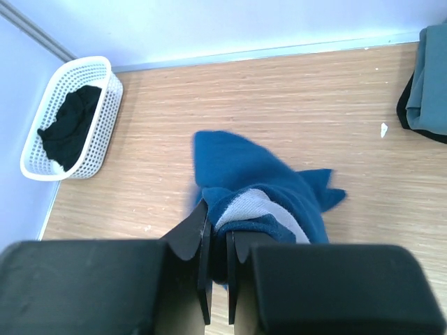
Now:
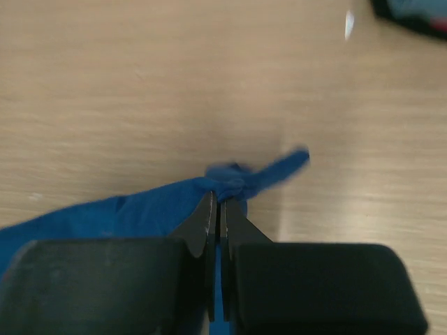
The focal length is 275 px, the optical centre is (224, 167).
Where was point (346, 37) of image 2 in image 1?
[382, 136]
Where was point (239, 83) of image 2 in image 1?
[303, 162]
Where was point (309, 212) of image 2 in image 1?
hidden
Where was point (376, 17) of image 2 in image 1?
[402, 127]
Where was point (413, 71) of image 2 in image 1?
[432, 164]
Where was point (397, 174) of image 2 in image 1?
[423, 237]
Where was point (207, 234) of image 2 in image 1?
on the gripper
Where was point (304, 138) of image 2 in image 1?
[350, 204]
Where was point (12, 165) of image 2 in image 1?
[134, 204]
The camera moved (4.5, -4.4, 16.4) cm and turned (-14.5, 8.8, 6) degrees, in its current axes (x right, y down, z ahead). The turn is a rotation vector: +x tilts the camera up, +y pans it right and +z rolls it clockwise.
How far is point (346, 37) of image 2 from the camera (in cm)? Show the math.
Match in image 1: (382, 136)
Lens distortion: small
Without the rotation = (382, 136) rotated by (14.5, -8.8, -6) degrees = (331, 52)
Parallax in x = 331 - 346 = -15 px
Pixels from centre = 331 - 224 = 107 px
Depth = (focal length * move right - pixels from centre * move ahead) / parallax = (275 * 4.5 - 107 * 16.4) / (-15) = (1237.5 - 1754.8) / (-15) = -517.3 / (-15) = 34.5 cm
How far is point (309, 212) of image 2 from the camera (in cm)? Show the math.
Match in image 1: hidden, so can't triangulate
Estimated depth ~ 34.8 cm
